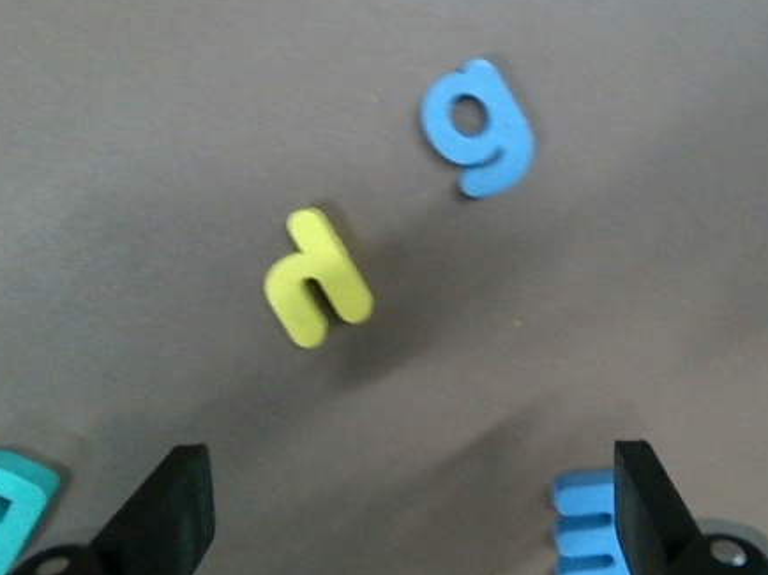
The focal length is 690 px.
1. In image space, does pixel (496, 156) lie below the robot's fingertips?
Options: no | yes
no
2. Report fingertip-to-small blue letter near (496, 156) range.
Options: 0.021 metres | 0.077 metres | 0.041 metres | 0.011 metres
0.077 metres
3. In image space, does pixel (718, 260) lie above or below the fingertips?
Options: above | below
above
